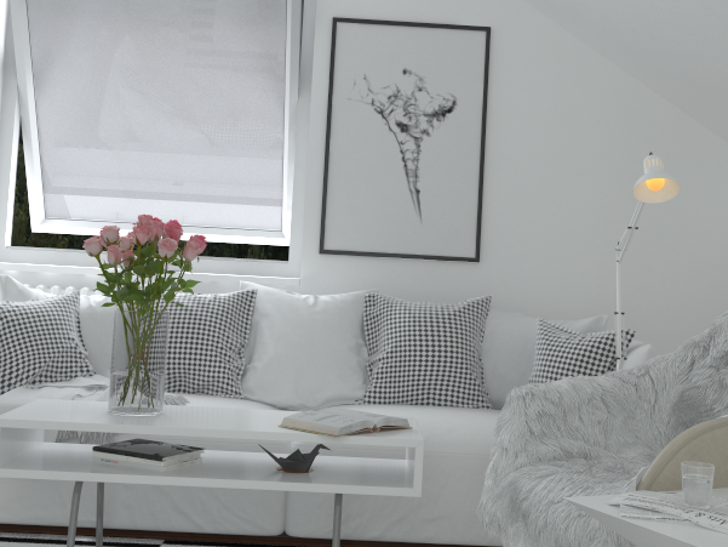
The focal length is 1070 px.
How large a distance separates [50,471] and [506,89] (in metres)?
2.72

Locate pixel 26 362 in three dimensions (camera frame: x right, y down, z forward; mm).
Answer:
(-1246, 323, 4029)

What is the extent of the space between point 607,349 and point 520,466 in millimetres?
1088

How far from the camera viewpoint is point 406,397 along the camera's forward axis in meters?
4.22

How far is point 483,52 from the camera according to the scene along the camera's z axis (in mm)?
4820

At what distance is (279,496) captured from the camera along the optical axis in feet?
12.4

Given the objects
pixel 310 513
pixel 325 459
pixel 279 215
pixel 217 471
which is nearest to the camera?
pixel 217 471

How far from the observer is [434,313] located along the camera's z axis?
172 inches

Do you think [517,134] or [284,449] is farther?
[517,134]

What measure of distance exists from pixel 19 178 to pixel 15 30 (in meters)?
4.56

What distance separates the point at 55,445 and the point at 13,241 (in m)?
6.11

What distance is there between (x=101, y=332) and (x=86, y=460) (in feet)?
3.91

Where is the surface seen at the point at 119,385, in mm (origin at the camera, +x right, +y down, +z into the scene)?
(-724, 328, 3232)

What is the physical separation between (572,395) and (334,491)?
73 centimetres

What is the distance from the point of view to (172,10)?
4.79 m

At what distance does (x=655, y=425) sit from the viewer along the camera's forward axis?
10.3 ft

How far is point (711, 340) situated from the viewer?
319 cm

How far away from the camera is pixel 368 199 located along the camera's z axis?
15.8ft

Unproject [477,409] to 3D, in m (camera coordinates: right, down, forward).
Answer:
(0.44, 0.52, 4.18)

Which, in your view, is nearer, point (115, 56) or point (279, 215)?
point (115, 56)

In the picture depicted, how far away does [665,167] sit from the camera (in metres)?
4.84

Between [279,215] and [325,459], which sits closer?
[325,459]

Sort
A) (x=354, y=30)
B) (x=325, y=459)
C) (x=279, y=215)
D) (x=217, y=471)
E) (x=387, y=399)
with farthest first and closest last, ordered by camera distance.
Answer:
(x=279, y=215) > (x=354, y=30) > (x=387, y=399) > (x=325, y=459) > (x=217, y=471)
